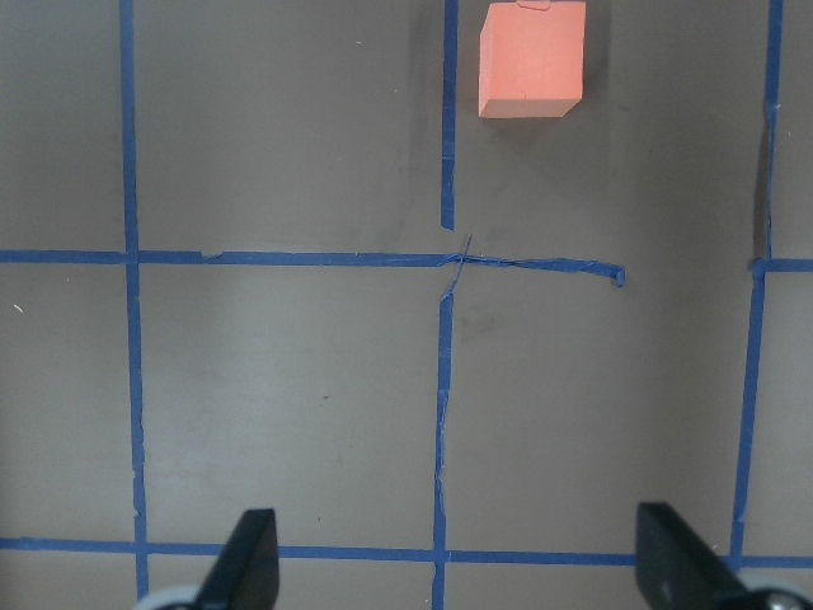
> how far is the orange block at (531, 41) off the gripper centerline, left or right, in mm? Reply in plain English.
To be in line with the orange block at (531, 41), the fingertips should slide 63 mm to the right.
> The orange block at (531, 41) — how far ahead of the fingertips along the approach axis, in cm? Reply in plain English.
Along the gripper's pointing direction, the orange block at (531, 41) lies ahead of the fingertips by 23.6 cm.
